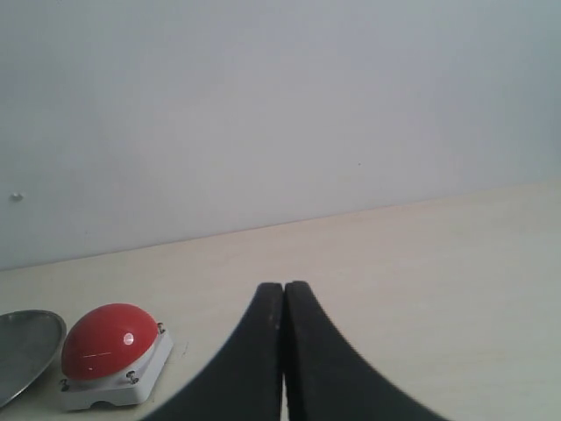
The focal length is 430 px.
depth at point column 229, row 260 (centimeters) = 62.6
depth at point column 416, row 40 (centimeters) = 59.2
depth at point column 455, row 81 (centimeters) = 61.1
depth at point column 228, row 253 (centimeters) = 65.1
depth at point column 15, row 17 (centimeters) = 60.2
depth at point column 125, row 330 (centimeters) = 41.5
